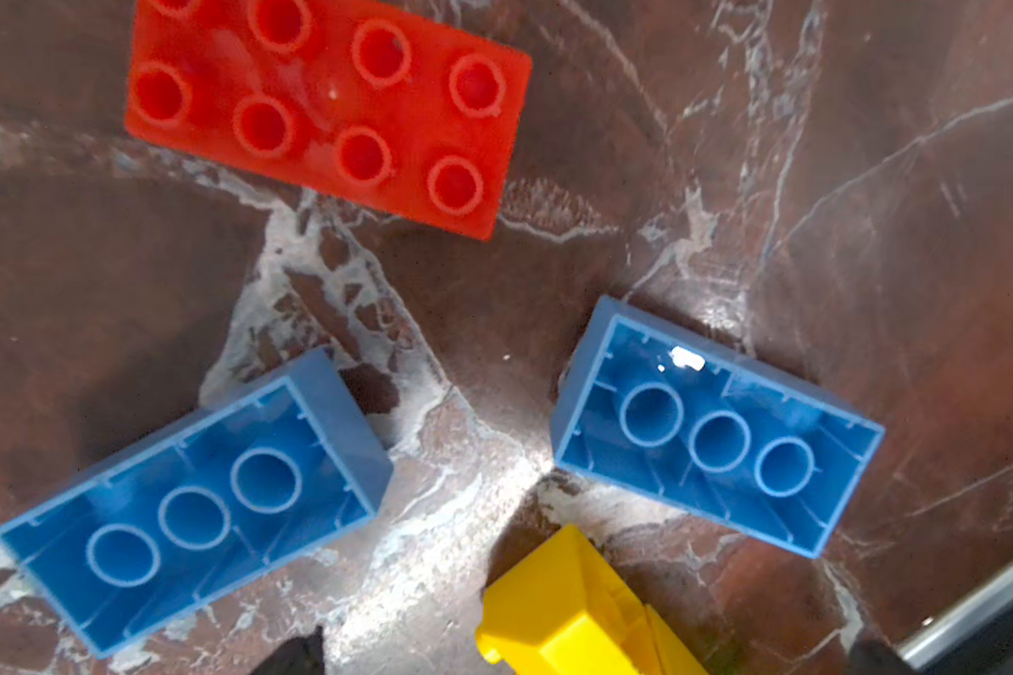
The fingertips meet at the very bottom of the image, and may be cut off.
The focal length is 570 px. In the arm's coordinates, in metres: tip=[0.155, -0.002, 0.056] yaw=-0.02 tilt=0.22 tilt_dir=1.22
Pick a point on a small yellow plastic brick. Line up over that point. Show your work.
Small yellow plastic brick: at (566, 622)
Spot straight below the gripper: (555, 497)
Offset right in the picture ≈ 0.001 m
Offset up in the picture ≈ -0.011 m
Picture right, in the arm's axes = (cos(yaw), sin(yaw)) = (cos(-0.02), sin(-0.02)) = (1.000, -0.020)
Picture up, in the arm's axes = (-sin(yaw), cos(yaw)) = (0.020, 1.000)
Move = offset right · picture right + offset up · picture up = 0.001 · (1.000, -0.020) + (-0.011) · (0.020, 1.000) = (0.001, -0.011) m
Target = tip + move = (0.155, -0.002) + (0.001, -0.011) = (0.156, -0.013) m
Length of the move = √(0.001² + (-0.011)²) = 0.011 m
Lined up before the move (within 0.02 m)? 0.011 < 0.02, so yes
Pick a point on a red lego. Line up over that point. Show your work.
Red lego: at (289, 78)
Spot straight below the gripper: (555, 497)
Offset right in the picture ≈ -0.046 m
Offset up in the picture ≈ 0.088 m
Picture right, in the arm's axes = (cos(yaw), sin(yaw)) = (cos(-0.02), sin(-0.02)) = (1.000, -0.020)
Picture up, in the arm's axes = (-sin(yaw), cos(yaw)) = (0.020, 1.000)
Move = offset right · picture right + offset up · picture up = -0.046 · (1.000, -0.020) + 0.088 · (0.020, 1.000) = (-0.044, 0.089) m
Target = tip + move = (0.155, -0.002) + (-0.044, 0.089) = (0.111, 0.087) m
Length of the move = √((-0.044)² + 0.089²) = 0.099 m
Lined up before the move (within 0.02 m)? 0.099 ≥ 0.02, so no
